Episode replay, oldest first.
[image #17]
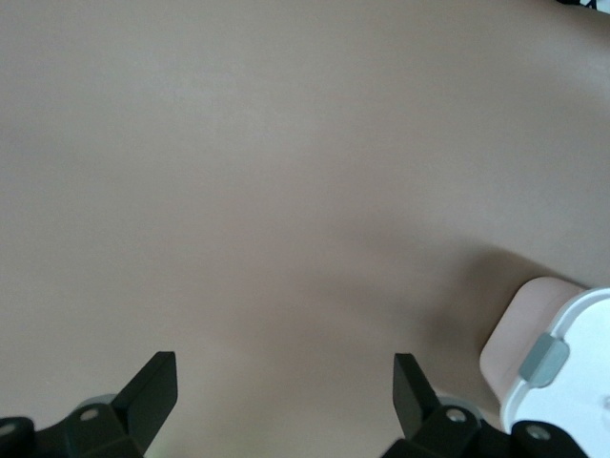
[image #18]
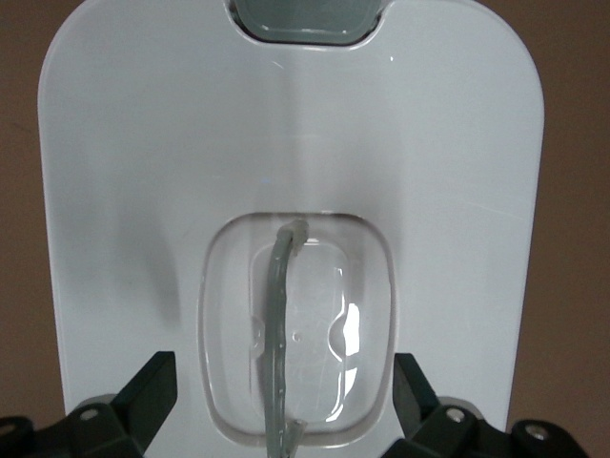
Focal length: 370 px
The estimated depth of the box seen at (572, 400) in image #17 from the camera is 45.4cm.
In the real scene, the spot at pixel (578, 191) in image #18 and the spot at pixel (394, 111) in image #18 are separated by 27.2cm, point to point.
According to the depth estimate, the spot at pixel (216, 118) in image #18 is 16.4cm from the camera.
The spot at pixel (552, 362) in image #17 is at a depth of 43.8cm.
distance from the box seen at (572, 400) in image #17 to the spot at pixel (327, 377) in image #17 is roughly 34.1cm
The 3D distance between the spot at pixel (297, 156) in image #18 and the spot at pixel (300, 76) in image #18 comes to 3.5cm.
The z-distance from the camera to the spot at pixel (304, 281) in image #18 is 18.3cm.
